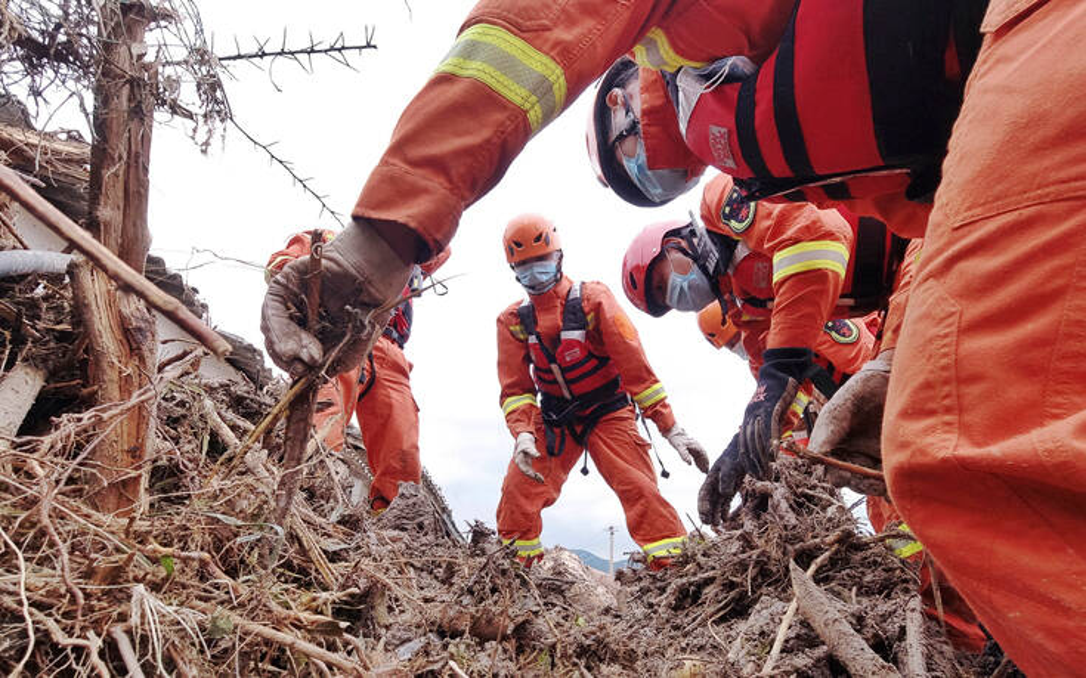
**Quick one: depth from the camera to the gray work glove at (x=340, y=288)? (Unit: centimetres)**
89.0

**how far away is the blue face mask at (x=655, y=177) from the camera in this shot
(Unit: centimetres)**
127.1

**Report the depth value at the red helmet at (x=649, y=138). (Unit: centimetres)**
122.0

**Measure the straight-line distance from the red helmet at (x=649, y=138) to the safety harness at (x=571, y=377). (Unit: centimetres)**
192.5

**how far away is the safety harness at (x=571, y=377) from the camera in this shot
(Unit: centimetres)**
308.3

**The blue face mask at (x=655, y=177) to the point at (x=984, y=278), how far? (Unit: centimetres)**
76.8

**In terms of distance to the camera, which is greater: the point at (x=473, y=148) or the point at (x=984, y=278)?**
point at (x=473, y=148)

